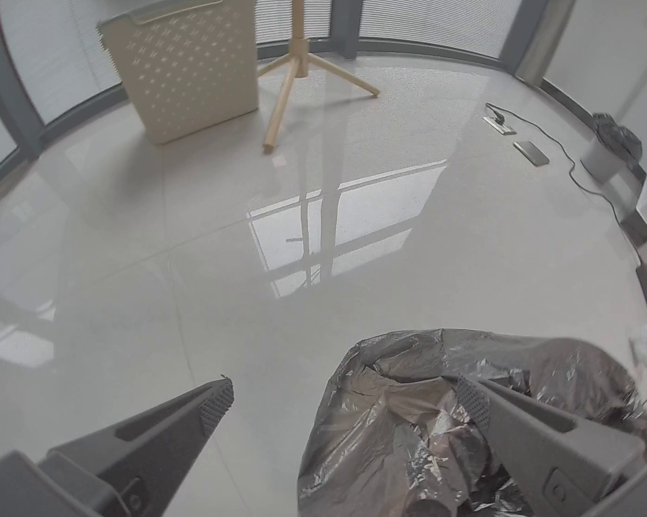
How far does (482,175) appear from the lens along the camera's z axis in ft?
1.743

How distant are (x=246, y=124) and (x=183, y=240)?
14.84 inches

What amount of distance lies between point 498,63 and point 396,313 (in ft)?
7.016

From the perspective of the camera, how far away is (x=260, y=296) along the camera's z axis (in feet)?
1.179

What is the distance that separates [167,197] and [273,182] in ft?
0.757

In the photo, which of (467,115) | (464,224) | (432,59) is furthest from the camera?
(432,59)

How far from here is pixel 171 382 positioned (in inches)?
11.41

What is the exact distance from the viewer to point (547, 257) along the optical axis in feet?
1.360

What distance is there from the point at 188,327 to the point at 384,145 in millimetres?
570

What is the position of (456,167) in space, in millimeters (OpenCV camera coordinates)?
(337, -237, 536)

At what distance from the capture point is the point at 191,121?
1.772ft

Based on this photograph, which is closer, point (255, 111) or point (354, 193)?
point (354, 193)

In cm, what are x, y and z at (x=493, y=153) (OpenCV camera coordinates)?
(51.3, -32.8, 59.2)

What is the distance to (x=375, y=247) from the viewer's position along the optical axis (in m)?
0.408

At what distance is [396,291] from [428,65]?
1306 mm

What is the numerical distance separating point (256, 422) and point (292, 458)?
0.066m

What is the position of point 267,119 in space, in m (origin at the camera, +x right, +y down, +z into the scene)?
(-0.159, -0.381, 0.600)

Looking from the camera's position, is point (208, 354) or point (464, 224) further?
point (464, 224)

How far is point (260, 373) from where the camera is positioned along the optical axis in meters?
0.305

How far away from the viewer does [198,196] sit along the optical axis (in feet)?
1.494

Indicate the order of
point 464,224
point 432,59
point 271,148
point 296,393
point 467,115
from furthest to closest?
point 432,59
point 467,115
point 271,148
point 464,224
point 296,393

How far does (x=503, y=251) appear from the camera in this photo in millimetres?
416

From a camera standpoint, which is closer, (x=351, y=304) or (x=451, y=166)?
(x=351, y=304)
